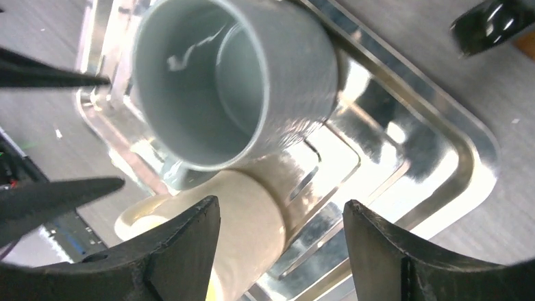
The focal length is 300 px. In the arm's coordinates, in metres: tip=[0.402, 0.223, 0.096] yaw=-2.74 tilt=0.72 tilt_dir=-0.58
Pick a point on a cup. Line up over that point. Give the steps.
Cup: pixel (236, 80)
Going straight down, the gripper lands at: (330, 163)
Offset right in the image ≈ -0.076 m
Offset up in the image ≈ 0.058 m
Image right, in the arm's axes = (cos(yaw), sin(yaw)) = (cos(-2.74), sin(-2.74)) = (-0.920, -0.391)
Image up, in the arm's axes = (-sin(yaw), cos(yaw)) = (0.391, -0.920)
Move = offset right × image right + offset up × image up = -0.076 × (-0.920, -0.391) + 0.058 × (0.391, -0.920) = (0.093, -0.024) m
New position = tip + move = (0.402, 0.223) + (0.093, -0.024) = (0.495, 0.199) m
Length of the move = √(0.093² + (-0.024)²) = 0.096 m
Lined up before the move (within 0.02 m)? 0.096 ≥ 0.02, so no
